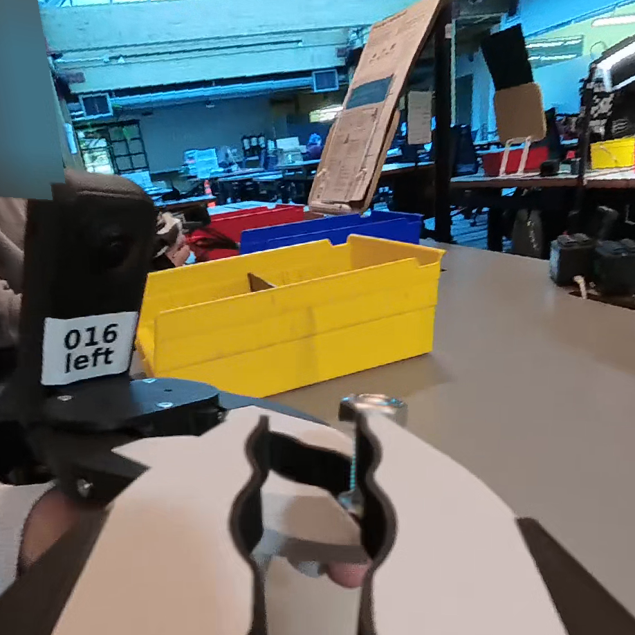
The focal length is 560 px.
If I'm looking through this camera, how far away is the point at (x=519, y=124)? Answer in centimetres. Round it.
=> That's 290cm.
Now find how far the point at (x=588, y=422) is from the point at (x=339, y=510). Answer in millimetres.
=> I'd say 328mm.
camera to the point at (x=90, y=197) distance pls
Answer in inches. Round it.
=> Roughly 8in.
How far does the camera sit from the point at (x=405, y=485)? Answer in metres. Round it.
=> That's 0.10m.
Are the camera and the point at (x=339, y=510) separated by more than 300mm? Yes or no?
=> no
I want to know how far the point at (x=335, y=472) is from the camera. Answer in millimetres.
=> 178mm from the camera.
